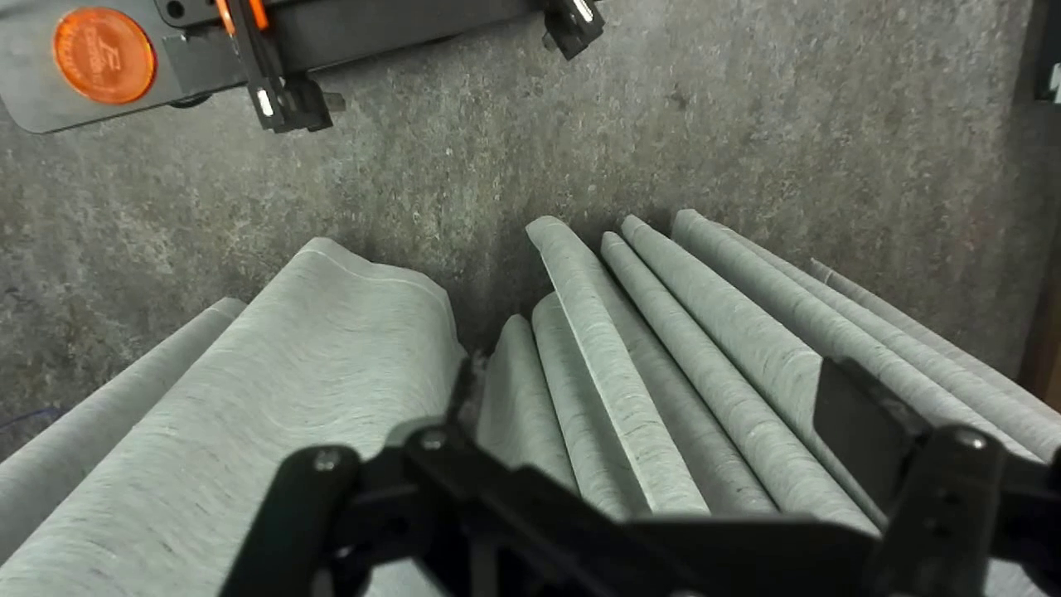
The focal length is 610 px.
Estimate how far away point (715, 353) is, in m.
0.776
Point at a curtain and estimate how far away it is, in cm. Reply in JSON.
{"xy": [614, 356], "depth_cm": 72.2}
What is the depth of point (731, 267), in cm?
106.9
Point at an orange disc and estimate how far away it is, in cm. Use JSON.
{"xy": [104, 55], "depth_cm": 46.0}
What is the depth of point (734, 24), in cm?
139.5
